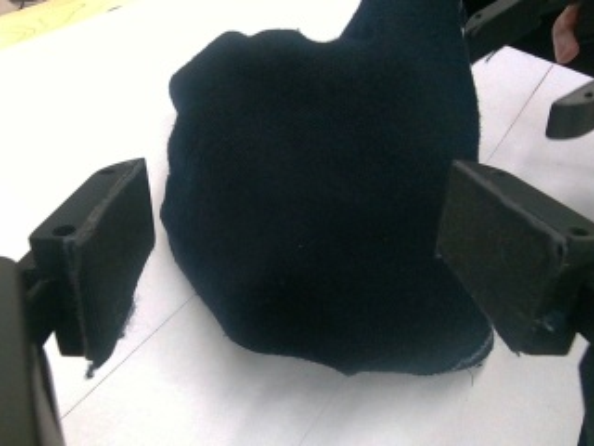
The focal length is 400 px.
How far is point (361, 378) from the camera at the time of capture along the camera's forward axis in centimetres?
21.4

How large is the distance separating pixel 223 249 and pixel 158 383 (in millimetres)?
75

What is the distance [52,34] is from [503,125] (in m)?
0.430

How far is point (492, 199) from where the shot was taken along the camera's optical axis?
91 mm

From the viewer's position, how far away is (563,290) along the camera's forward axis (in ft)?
0.252

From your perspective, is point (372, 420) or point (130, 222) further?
point (372, 420)

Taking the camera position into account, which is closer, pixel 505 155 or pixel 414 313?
pixel 414 313

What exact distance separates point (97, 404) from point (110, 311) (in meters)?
0.132

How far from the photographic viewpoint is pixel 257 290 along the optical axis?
0.176 m

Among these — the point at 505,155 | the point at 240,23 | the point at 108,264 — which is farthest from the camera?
the point at 240,23

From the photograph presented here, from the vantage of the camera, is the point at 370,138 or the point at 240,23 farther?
the point at 240,23

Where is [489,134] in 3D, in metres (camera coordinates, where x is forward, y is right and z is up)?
(0.366, 0.169, 0.078)

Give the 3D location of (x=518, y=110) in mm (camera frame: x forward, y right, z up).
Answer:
(393, 209, 106)

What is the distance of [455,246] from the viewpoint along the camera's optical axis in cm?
10.6

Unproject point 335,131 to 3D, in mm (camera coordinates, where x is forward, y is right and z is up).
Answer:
(172, 16, 39)

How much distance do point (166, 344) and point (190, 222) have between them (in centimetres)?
6.6

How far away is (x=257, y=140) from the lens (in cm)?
18.5

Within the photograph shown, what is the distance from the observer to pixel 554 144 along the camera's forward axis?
0.366 m

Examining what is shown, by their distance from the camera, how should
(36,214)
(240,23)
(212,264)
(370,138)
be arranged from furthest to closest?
(240,23)
(36,214)
(212,264)
(370,138)

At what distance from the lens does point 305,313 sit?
17.6 centimetres

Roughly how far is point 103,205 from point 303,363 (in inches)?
6.33

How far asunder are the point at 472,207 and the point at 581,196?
0.959ft

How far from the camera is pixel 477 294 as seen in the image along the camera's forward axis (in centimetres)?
9.8
